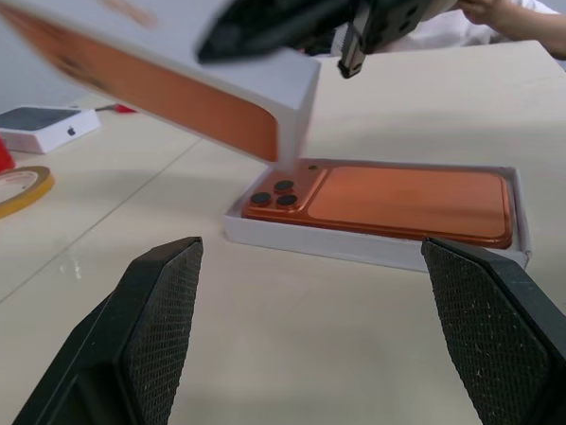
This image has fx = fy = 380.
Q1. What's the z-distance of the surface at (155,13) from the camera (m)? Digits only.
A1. 0.169

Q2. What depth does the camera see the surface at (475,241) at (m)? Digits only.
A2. 0.193

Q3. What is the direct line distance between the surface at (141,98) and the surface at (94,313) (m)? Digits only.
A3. 0.182

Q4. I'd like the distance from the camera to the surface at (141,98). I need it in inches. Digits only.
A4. 8.6

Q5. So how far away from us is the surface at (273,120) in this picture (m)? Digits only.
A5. 0.182

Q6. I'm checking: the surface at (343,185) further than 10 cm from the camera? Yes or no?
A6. yes

